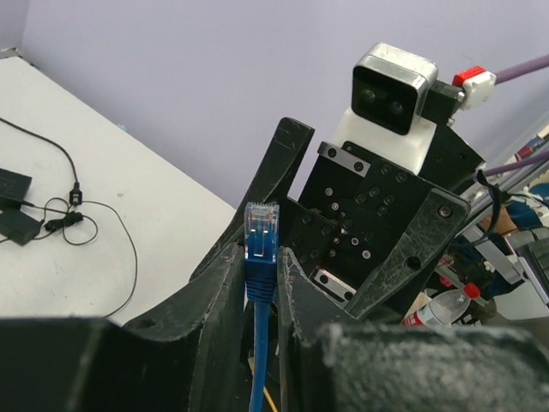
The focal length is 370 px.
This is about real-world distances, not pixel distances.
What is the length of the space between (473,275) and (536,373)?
161.1 centimetres

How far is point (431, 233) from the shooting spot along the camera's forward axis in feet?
0.640

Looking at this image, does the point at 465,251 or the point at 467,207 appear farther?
the point at 465,251

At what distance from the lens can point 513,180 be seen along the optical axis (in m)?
0.690

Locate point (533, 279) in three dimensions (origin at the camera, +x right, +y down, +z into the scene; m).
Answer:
(0.422, 0.120, 0.599)

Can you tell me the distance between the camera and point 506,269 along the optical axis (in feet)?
2.665

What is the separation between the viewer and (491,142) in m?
0.768

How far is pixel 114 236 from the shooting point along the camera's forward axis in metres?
0.644

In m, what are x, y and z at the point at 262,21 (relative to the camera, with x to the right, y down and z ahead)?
(-0.022, -0.359, 0.723)

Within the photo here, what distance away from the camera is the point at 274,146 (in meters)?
0.232

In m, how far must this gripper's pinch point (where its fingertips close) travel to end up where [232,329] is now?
0.051

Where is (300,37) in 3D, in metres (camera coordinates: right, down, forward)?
(0.051, -0.328, 0.725)

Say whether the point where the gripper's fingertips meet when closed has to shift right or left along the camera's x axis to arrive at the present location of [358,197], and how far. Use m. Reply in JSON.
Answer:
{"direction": "right", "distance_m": 0.058}

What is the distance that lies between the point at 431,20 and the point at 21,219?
0.760 metres

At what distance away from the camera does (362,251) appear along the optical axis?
237mm

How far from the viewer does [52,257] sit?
1.818ft

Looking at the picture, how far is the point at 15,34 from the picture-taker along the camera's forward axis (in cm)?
81.8

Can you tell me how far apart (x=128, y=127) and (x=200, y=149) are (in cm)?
18.7

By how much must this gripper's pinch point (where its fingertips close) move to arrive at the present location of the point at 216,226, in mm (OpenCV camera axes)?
(-121, 26, 667)

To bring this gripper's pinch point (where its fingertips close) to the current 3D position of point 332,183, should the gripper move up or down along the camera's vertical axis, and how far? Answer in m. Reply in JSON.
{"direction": "up", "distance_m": 0.034}

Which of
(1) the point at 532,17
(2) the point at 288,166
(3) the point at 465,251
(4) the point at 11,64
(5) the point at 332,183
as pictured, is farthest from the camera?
(3) the point at 465,251

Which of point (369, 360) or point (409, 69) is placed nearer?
point (369, 360)

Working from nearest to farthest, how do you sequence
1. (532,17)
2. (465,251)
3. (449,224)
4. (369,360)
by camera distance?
(369,360) → (449,224) → (532,17) → (465,251)

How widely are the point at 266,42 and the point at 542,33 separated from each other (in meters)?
0.499

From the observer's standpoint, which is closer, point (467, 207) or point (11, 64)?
point (467, 207)

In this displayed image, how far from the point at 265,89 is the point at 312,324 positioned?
762mm

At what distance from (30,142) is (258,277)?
0.706 metres
